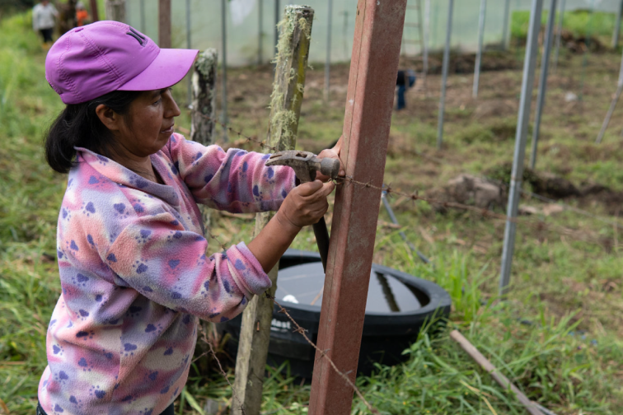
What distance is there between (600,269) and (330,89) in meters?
7.33

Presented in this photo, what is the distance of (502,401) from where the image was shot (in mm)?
2684

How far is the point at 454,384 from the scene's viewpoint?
268 cm

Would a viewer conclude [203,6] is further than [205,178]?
Yes

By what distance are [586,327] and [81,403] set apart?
10.9ft

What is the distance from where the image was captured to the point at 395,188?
5988mm

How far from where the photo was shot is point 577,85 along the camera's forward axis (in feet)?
41.1

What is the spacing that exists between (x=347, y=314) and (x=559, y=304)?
10.5 feet

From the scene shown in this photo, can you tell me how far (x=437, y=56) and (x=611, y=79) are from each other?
154 inches

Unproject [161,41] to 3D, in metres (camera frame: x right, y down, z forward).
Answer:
(-0.92, -1.02, 3.79)

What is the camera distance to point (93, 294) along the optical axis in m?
1.32

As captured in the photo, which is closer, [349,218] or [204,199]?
[349,218]

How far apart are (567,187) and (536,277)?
7.39 feet

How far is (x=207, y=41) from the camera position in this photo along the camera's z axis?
1216 centimetres

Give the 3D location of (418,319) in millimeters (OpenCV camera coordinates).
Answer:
(481, 506, 2735)

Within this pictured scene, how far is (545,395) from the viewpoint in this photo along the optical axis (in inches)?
109

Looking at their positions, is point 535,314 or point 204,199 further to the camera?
point 535,314

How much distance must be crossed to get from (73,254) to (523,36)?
50.2ft

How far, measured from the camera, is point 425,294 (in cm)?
307

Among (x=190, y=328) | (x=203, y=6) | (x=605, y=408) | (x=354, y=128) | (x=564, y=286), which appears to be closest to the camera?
(x=354, y=128)

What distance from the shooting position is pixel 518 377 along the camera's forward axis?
2.77 m

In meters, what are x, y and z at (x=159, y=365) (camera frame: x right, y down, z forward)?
(-0.35, 0.36, 1.43)

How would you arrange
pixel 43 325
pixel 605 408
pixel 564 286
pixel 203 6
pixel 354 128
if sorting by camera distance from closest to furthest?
pixel 354 128, pixel 605 408, pixel 43 325, pixel 564 286, pixel 203 6
